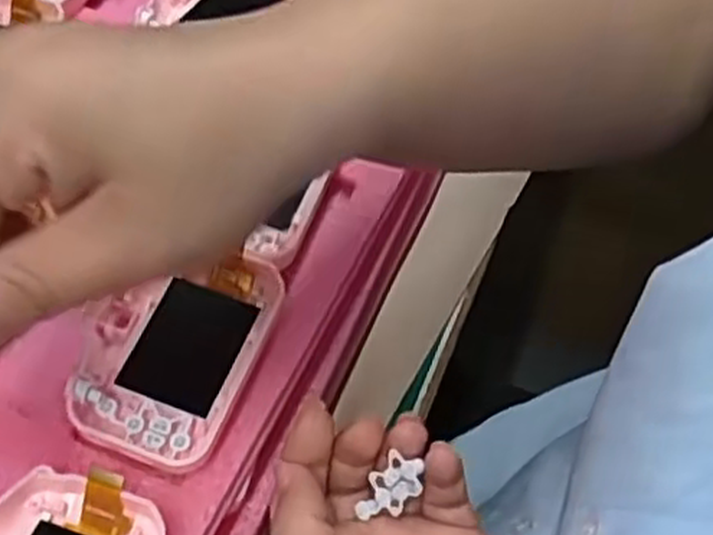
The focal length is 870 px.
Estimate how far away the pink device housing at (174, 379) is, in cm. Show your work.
Endpoints: (238, 258), (149, 467)
True size ≈ 8.0 cm
Size in the image = √((238 - 149)² + (467 - 258)²) = 227 px
Distance = focal length × true size / size in the image = 870 × 8.0 / 227 = 30.7 cm
